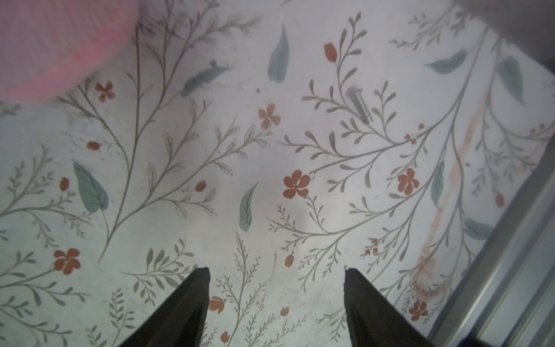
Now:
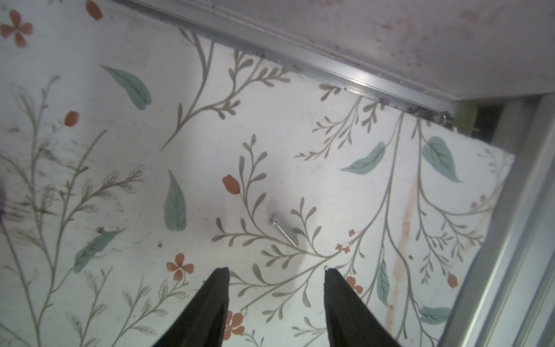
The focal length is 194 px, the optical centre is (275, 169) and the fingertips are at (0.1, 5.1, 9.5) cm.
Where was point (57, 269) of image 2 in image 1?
[168, 89]
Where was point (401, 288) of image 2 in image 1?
[453, 193]
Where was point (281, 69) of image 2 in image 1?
out of view
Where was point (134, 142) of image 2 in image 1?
out of view
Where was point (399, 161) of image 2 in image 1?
[476, 71]
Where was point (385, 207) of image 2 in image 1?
[455, 110]
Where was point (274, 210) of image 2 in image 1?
[360, 86]
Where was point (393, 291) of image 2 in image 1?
[445, 194]
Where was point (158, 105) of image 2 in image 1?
out of view
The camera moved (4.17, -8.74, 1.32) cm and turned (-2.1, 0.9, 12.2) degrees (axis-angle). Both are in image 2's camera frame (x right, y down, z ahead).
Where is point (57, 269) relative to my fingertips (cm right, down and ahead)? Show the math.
In image 1: (168, 89)
Lens distortion: small
Corrected for the turn = (168, 89) rotated by (2.1, -0.9, -12.2) degrees = (147, 105)
Shift in y = 105 - 269 = -164 px
Pixels from centre = 105 - 169 = -64 px
Depth = (focal length × move down - pixels from centre × move ahead) / shift = (194 × (-8.74) - (-64) × 1.32) / (-164) = (-1695.56 - (-84.48)) / (-164) = -1611.08 / (-164) = 9.8 cm
Right of the camera ≈ -11.0 cm
Down from the camera ≈ 4.8 cm
From the fingertips = (right, down, depth) - fingertips = (-11.0, 4.8, 9.8) - (0.1, 5.1, 9.5) = (-11.1, -0.3, 0.3) cm
If I closed now, would that point be between the fingertips? no
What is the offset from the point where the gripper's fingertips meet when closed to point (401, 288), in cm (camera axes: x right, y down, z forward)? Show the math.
In image 1: (453, 193)
Lens distortion: small
Corrected for the turn = (453, 193) rotated by (2.1, -0.9, -12.2) degrees = (448, 148)
Shift in y = 148 - 288 = -140 px
Pixels from centre = 148 - 169 = -21 px
Depth = (focal length × move down - pixels from centre × move ahead) / shift = (194 × (-8.74) - (-21) × 1.32) / (-140) = (-1695.56 - (-27.72)) / (-140) = -1667.84 / (-140) = 11.9 cm
Right of the camera ≈ 7.8 cm
Down from the camera ≈ 6.8 cm
From the fingertips = (right, down, depth) - fingertips = (7.8, 6.8, 11.9) - (0.1, 5.1, 9.5) = (7.7, 1.7, 2.4) cm
If I closed now, would that point be between the fingertips? no
